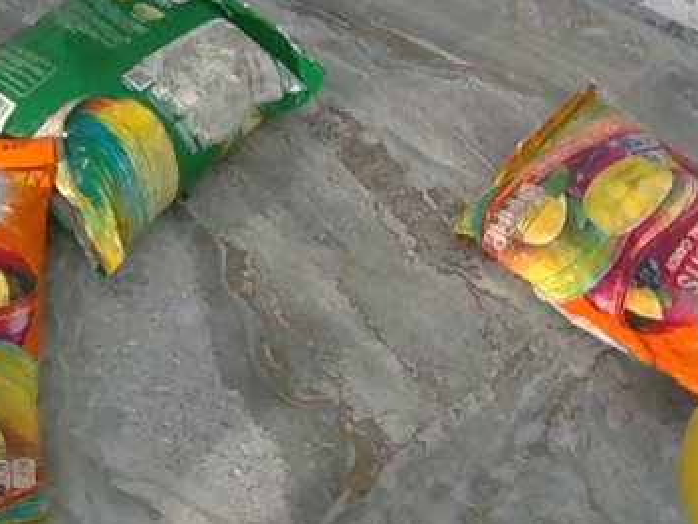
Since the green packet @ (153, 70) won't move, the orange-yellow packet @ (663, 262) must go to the left in the image to meet it.
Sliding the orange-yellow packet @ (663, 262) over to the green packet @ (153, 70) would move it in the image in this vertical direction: up.
